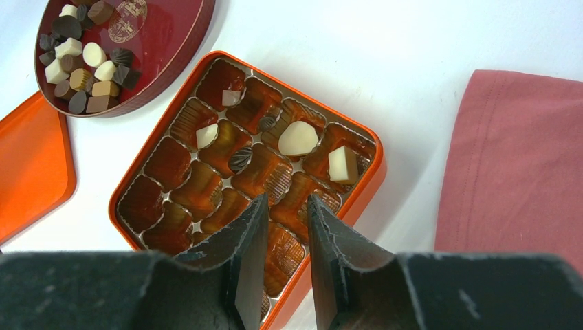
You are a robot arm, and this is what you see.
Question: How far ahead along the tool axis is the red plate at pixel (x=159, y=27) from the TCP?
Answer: 29.4 cm.

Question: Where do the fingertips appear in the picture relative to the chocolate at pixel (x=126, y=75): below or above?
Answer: The fingertips appear below the chocolate at pixel (x=126, y=75) in the picture.

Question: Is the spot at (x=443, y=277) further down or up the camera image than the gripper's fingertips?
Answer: The spot at (x=443, y=277) is further down in the camera image.

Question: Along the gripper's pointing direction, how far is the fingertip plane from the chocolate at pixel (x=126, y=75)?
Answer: 23.0 cm more.

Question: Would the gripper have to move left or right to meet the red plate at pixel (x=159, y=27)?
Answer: Hmm, left.

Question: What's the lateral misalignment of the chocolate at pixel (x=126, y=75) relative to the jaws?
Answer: Should be 19.7 cm to the left.

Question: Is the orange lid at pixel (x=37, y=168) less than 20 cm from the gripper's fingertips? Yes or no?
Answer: no

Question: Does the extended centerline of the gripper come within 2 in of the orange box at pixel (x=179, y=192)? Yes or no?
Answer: no

